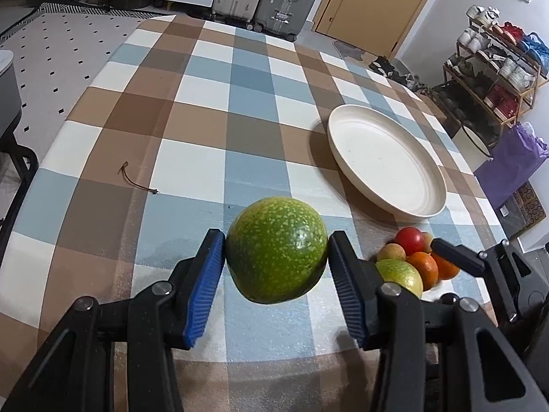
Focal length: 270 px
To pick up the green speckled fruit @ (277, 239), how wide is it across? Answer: Approximately 1.7 inches
